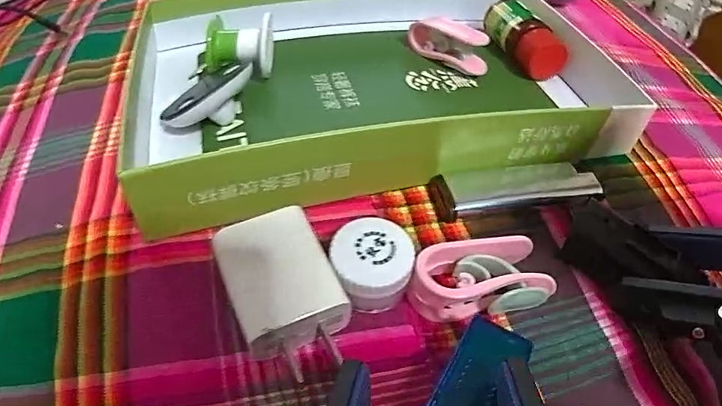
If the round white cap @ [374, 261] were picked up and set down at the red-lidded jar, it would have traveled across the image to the right.
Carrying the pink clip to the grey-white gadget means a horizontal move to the left in the frame.
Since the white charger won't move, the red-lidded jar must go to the left in the image to meet it.
